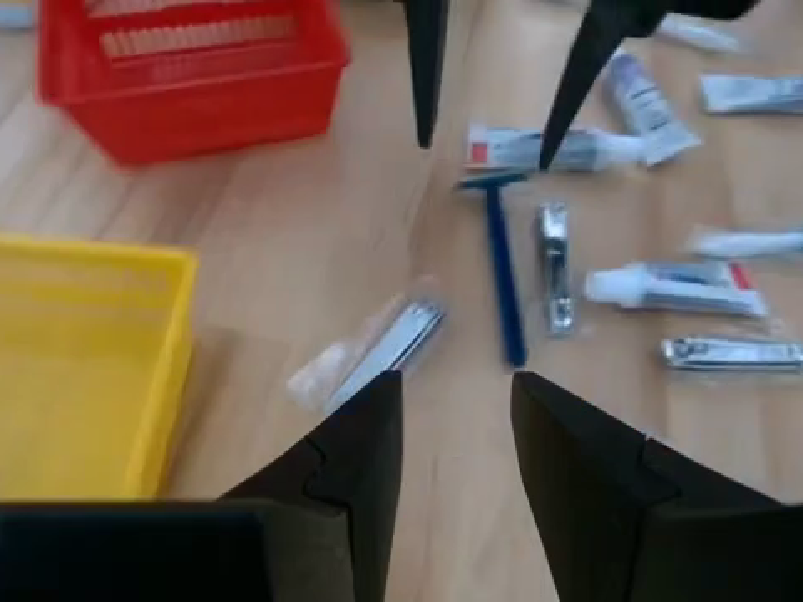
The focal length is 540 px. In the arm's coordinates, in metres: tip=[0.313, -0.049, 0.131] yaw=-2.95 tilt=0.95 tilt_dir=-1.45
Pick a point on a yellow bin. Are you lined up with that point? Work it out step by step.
Yellow bin: at (32, 331)
Going straight down, the gripper lands at: (402, 538)
Gap right in the image ≈ -0.173 m
Gap up in the image ≈ 0.084 m
Image right, in the arm's axes = (cos(yaw), sin(yaw)) = (cos(-2.95), sin(-2.95)) = (-0.982, -0.190)
Image up, in the arm's axes = (-sin(yaw), cos(yaw)) = (0.190, -0.982)
Move = gap right · image right + gap up · image up = -0.173 · (-0.982, -0.190) + 0.084 · (0.190, -0.982) = (0.186, -0.050) m
New position = tip + move = (0.313, -0.049) + (0.186, -0.050) = (0.499, -0.099) m
Length of the move = √(0.186² + (-0.050)²) = 0.193 m
Lined up (within 0.02 m)? 0.193 ≥ 0.02, so no
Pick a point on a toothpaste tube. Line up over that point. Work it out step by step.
Toothpaste tube: at (634, 92)
Going straight down, the gripper lands at: (402, 538)
Gap right in the image ≈ 0.144 m
Gap up in the image ≈ 0.262 m
Image right, in the arm's axes = (cos(yaw), sin(yaw)) = (cos(-2.95), sin(-2.95)) = (-0.982, -0.190)
Image up, in the arm's axes = (-sin(yaw), cos(yaw)) = (0.190, -0.982)
Move = gap right · image right + gap up · image up = 0.144 · (-0.982, -0.190) + 0.262 · (0.190, -0.982) = (-0.092, -0.285) m
New position = tip + move = (0.313, -0.049) + (-0.092, -0.285) = (0.221, -0.334) m
Length of the move = √((-0.092)² + (-0.285)²) = 0.299 m
Already lined up (within 0.02 m)? 0.299 ≥ 0.02, so no
